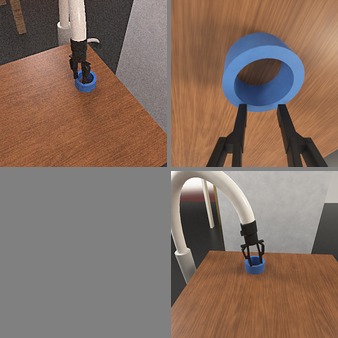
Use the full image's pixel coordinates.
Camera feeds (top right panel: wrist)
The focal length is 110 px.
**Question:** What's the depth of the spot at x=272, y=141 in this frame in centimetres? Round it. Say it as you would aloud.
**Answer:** thirty-five centimetres

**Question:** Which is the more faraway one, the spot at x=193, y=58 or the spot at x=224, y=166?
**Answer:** the spot at x=224, y=166

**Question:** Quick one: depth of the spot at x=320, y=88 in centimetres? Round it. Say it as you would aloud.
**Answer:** twenty-three centimetres

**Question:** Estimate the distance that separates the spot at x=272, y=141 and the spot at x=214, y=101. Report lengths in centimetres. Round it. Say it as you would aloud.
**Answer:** twenty-four centimetres

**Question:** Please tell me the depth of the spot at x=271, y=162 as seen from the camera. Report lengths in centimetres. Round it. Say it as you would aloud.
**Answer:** forty-seven centimetres

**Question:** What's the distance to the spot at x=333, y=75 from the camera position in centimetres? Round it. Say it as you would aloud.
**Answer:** twenty-one centimetres

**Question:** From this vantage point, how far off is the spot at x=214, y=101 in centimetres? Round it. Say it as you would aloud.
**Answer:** twenty-one centimetres

